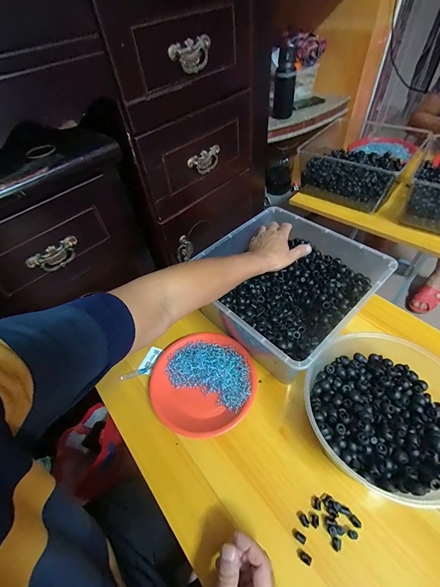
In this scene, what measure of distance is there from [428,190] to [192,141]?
77.5cm

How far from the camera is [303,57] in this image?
124.6 cm

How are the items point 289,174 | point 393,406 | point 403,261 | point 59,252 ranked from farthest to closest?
point 289,174
point 403,261
point 59,252
point 393,406

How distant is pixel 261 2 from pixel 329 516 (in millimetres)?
851

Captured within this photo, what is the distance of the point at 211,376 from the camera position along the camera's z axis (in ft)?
1.648

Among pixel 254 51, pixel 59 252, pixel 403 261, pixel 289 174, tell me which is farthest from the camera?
pixel 289 174

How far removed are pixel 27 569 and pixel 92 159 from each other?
48.6 cm

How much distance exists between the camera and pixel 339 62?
1.296m

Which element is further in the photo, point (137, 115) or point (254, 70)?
point (254, 70)

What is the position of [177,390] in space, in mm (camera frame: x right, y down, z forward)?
(-80, 185, 512)

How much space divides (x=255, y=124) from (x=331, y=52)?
1.090 meters

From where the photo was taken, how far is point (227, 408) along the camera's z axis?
0.480 meters

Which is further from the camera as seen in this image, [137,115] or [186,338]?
[186,338]

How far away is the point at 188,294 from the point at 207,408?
0.784 feet

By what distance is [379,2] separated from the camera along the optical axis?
1.086 metres

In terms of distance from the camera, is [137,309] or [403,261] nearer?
[137,309]

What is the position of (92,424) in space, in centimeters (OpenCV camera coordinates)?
(-39.7, 40.8, 83.4)

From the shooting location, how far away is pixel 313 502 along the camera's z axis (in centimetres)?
39.4

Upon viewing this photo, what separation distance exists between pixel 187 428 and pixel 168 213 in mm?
435

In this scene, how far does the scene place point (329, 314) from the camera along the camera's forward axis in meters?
0.517

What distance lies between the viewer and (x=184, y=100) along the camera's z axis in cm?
47.9

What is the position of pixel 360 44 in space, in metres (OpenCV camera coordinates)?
(0.633, -1.118, 1.205)

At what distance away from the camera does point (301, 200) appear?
919mm
